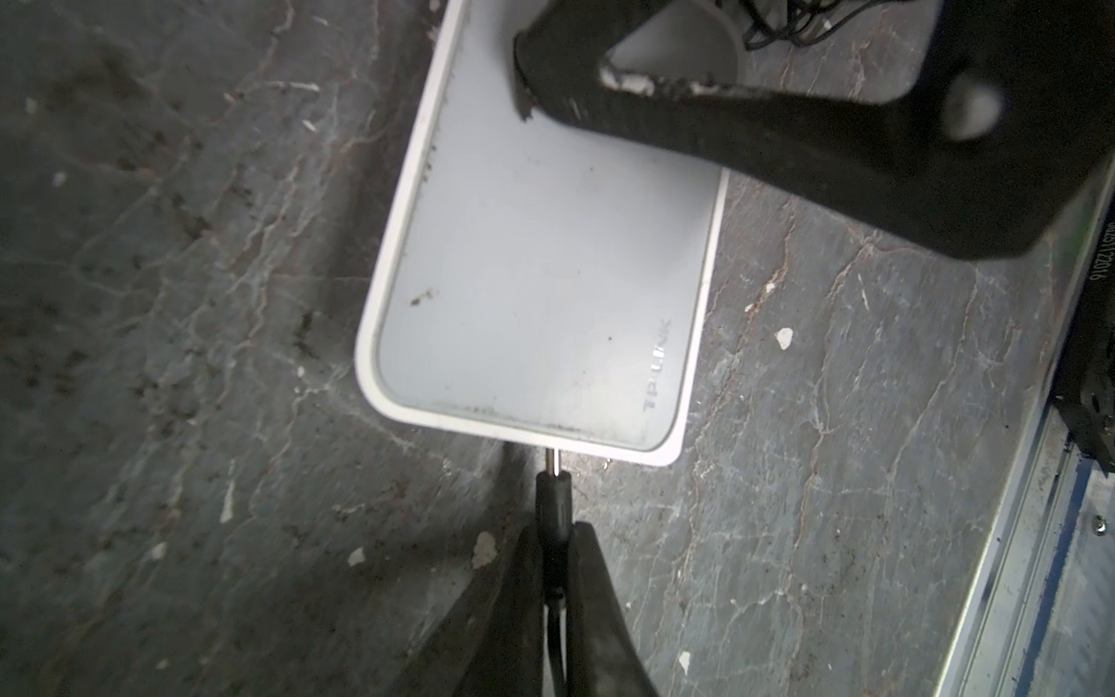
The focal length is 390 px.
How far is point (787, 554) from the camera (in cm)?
13.1
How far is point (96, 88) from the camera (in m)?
0.07
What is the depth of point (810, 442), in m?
0.14
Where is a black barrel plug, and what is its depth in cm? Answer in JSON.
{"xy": [556, 494], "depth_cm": 8.5}
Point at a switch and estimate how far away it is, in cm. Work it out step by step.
Position in the image: (542, 272)
Opposite edges: (394, 196), (714, 257)
Size in pixels = √((714 - 394)² + (257 - 196)²) = 326 px
Physical size ≈ 7.5 cm
Depth = focal length · physical size / size in pixels = 390 · 7.5 / 326 = 9.0 cm
